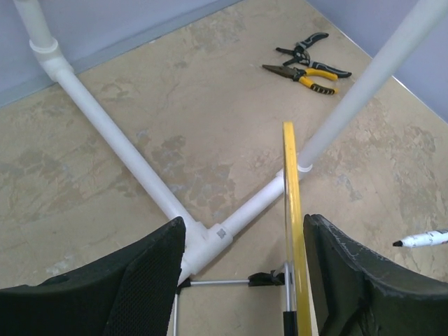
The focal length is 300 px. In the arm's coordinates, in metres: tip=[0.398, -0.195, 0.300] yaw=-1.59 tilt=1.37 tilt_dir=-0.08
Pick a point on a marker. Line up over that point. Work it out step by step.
Marker: at (443, 236)
Where the gripper would land: (196, 294)
Gap right in the image ≈ 0.146 m
Gap up in the image ≈ 0.011 m
Image right, in the arm's axes = (cos(yaw), sin(yaw)) = (cos(-1.59), sin(-1.59)) = (-0.019, -1.000)
Image up, in the arm's axes = (-sin(yaw), cos(yaw)) = (1.000, -0.019)
Move = gap right × image right + gap up × image up = 0.146 × (-0.019, -1.000) + 0.011 × (1.000, -0.019) = (0.008, -0.146) m
Goal = tip + move = (0.398, -0.195) + (0.008, -0.146) = (0.406, -0.341) m
Distance to move = √(0.008² + (-0.146)²) = 0.146 m
Lined up already (within 0.02 m)? 0.146 ≥ 0.02, so no
